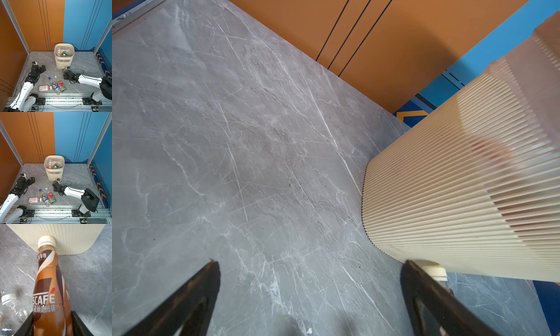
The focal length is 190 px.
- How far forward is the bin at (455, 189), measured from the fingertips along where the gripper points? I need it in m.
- 0.111 metres
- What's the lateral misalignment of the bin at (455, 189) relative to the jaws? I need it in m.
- right: 0.162 metres
